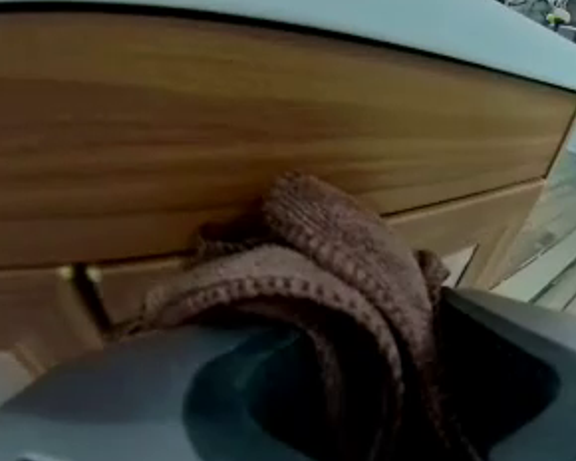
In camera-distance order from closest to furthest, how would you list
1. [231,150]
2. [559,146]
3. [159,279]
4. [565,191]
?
[231,150], [159,279], [559,146], [565,191]

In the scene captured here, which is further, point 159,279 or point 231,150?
point 159,279

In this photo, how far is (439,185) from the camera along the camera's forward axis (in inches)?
4.95

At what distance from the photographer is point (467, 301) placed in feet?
0.294

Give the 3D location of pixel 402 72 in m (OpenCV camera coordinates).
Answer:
(0.034, -0.049, 0.080)

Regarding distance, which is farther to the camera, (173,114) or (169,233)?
(169,233)

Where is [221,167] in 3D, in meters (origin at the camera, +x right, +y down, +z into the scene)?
(-0.019, -0.017, 0.086)

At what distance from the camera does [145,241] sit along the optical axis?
0.095 m

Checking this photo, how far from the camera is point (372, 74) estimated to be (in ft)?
0.255

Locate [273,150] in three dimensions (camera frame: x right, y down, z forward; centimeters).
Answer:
(-0.5, -2.3, 8.7)

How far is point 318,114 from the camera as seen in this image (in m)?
0.083

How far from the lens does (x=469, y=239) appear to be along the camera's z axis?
0.172 metres

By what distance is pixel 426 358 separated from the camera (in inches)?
3.59

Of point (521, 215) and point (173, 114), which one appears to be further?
point (521, 215)

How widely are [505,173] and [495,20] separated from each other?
4.14 inches

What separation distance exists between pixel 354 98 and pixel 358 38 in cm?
1.8

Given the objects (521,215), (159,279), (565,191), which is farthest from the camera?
(565,191)

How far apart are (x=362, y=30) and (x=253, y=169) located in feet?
0.164

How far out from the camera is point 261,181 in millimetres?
94

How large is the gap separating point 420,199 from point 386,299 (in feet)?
0.195

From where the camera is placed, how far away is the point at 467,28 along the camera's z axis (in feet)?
0.217

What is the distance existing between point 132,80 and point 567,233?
137.6 centimetres
